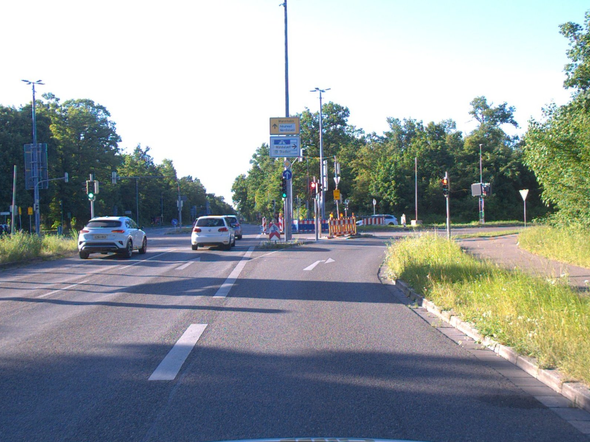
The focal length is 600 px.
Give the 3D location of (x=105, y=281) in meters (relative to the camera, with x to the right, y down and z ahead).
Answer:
(-4.60, 1.39, 14.50)

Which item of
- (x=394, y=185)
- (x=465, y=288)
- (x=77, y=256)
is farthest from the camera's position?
(x=394, y=185)

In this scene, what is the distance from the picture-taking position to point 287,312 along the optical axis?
978 centimetres

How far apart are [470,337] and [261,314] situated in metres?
3.57

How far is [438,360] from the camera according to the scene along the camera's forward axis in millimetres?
6350

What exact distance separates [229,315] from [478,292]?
406cm

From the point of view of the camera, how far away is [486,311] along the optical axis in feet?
26.6

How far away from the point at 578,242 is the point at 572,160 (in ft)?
11.1

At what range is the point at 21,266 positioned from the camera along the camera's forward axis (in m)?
18.8

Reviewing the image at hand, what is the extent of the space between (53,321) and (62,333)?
1146 mm

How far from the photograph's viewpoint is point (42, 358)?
670 cm

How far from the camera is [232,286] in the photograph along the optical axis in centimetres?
1333

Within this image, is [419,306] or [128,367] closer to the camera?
[128,367]

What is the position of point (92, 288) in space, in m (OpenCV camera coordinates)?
(-4.44, 1.40, 13.04)

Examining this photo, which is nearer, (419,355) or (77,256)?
(419,355)

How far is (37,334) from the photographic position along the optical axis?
8.00 meters

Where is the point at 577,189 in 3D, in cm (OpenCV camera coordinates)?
(901, -96, 1898)

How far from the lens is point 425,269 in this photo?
12.8m

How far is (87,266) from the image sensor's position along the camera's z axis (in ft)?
61.4

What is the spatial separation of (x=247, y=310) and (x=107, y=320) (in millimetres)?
2216

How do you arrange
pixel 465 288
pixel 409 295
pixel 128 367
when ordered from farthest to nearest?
pixel 409 295 > pixel 465 288 > pixel 128 367

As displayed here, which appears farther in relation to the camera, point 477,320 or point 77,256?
point 77,256

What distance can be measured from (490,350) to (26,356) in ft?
17.4
